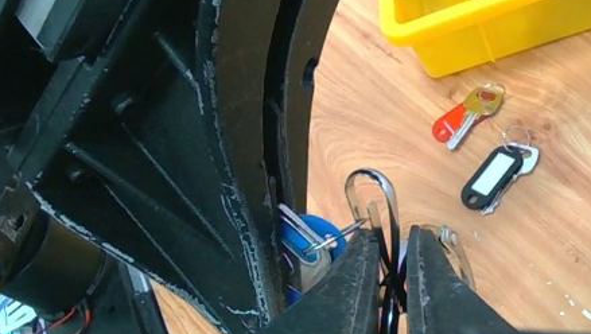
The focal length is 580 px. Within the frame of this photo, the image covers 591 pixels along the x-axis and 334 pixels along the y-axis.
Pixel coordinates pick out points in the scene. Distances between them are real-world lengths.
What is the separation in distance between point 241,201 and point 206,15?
45 mm

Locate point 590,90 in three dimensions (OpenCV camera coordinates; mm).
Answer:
(187, -49, 343)

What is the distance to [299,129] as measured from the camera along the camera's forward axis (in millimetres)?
148

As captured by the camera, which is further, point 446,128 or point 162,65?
point 446,128

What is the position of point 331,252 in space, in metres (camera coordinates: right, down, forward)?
(0.010, 0.021, 0.145)

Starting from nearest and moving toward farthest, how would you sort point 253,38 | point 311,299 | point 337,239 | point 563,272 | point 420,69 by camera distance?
point 311,299 → point 253,38 → point 337,239 → point 563,272 → point 420,69

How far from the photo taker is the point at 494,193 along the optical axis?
334 mm

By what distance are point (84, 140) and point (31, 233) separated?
0.977ft

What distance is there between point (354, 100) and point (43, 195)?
1.041 feet

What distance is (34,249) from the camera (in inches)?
16.32

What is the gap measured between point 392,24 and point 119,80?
279 millimetres

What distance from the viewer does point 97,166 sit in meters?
0.15

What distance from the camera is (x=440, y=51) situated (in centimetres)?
38.7

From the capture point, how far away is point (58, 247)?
0.43 m

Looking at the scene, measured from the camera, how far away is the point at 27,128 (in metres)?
0.15

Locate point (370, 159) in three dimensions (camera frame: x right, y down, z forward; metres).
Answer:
(0.054, -0.005, 0.406)

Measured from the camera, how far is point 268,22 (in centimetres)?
11.9

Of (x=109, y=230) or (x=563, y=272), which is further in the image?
(x=563, y=272)

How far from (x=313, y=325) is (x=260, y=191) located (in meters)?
0.06

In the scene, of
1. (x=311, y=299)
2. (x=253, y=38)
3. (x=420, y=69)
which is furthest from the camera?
(x=420, y=69)

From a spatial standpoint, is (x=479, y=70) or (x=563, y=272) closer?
(x=563, y=272)

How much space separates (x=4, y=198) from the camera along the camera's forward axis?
0.39 metres

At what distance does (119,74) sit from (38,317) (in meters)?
0.42
